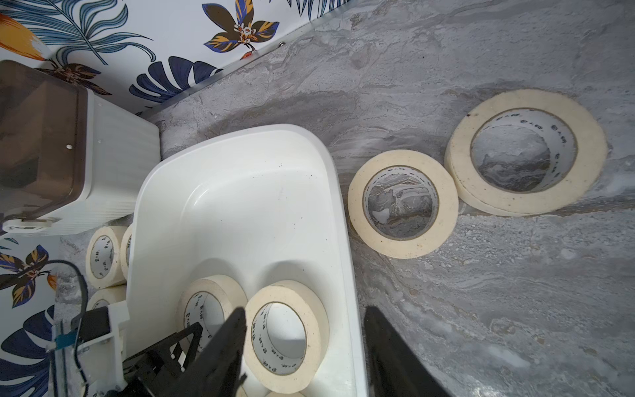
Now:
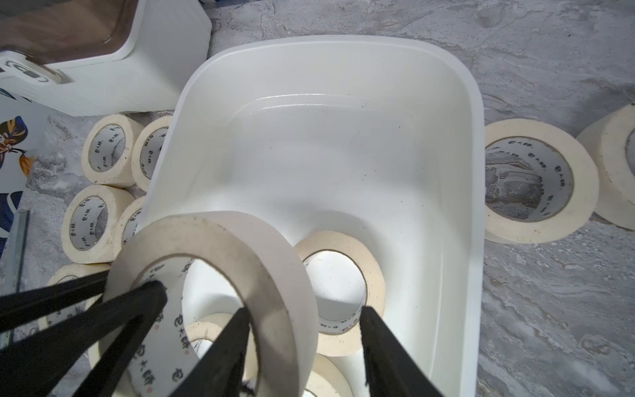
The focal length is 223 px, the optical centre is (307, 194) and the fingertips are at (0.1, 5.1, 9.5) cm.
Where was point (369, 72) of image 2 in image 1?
[266, 148]
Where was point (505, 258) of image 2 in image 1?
[416, 268]
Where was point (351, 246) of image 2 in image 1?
[286, 295]
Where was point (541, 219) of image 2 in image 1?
[422, 232]
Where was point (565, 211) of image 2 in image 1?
[437, 222]
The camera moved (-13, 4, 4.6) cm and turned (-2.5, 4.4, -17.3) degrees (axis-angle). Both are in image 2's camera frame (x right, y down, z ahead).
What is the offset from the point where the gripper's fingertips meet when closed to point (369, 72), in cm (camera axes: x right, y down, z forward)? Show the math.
Same point in image 1: (266, 148)
Lens distortion: small
With the camera's turn undone = (266, 148) rotated by (2.5, -4.4, 17.3) degrees = (265, 124)
Parallax in x = 265 - 369 = -104 px
Pixels from centre = 265 - 307 = -42 px
Depth = (focal length * move right - pixels from centre * move ahead) / parallax = (223 * (-13) - (-42) * 4.6) / (-104) = (-2899 - (-193.2)) / (-104) = -2705.8 / (-104) = 26.0 cm
Right of the camera ~ 7.4 cm
Down from the camera ~ -13.3 cm
From the fingertips = (right, down, depth) - fingertips = (7.4, -13.3, 26.0) - (0.1, 5.1, 9.5) = (7.3, -18.4, 16.5) cm
Would closing now pinch that exact spot? no
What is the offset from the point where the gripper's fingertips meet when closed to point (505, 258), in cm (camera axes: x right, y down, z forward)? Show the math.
Same point in image 1: (416, 268)
Lens distortion: small
With the camera's turn undone = (416, 268) rotated by (2.5, -4.4, 17.3) degrees = (370, 281)
Parallax in x = 370 - 505 = -135 px
Pixels from centre = 370 - 307 = 63 px
Depth = (focal length * move right - pixels from centre * move ahead) / parallax = (223 * (-13) - 63 * 4.6) / (-135) = (-2899 - 289.8) / (-135) = -3188.8 / (-135) = 23.6 cm
Right of the camera ~ 21.1 cm
Down from the camera ~ 6.4 cm
From the fingertips = (right, down, depth) - fingertips = (21.1, 6.4, 23.6) - (0.1, 5.1, 9.5) = (21.0, 1.3, 14.1) cm
Would closing now pinch that exact spot? no
